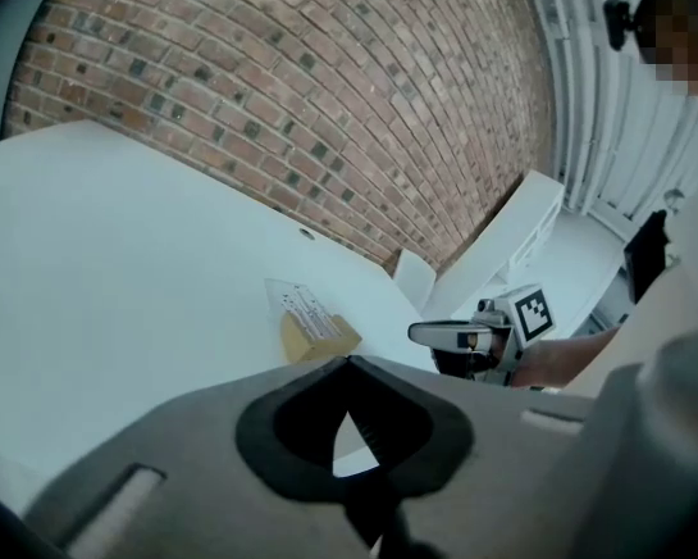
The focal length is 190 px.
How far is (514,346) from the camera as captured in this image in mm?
187

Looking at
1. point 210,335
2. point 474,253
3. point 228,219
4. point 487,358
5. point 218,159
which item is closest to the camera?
point 210,335

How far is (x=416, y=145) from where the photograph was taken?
0.611 metres

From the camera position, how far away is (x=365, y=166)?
1.961 feet

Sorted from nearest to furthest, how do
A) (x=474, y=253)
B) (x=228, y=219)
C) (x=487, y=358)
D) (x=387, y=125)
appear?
(x=487, y=358), (x=228, y=219), (x=387, y=125), (x=474, y=253)

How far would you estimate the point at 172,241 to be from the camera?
0.687ft

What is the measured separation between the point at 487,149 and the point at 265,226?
1.105 metres

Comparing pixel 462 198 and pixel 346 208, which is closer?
pixel 346 208

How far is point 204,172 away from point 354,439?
0.662 meters

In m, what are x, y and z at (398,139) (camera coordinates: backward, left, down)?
(-0.570, -0.178, -0.491)

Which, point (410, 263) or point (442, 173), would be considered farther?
point (410, 263)

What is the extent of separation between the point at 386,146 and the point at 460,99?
1.329 ft

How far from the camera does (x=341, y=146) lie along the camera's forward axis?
522mm

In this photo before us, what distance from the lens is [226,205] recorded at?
377mm

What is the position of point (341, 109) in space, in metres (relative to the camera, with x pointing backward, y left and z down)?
(-0.441, 0.021, -0.489)

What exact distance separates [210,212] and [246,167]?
230 mm

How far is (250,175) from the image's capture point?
18.68 inches

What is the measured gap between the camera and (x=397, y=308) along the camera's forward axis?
2.134 feet

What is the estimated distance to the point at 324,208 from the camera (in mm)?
651

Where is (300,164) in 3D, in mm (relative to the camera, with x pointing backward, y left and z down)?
(-515, 147, -344)

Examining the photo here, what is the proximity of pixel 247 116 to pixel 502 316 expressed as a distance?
67.1cm

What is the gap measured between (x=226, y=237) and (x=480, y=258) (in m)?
1.335

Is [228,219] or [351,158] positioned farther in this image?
[351,158]
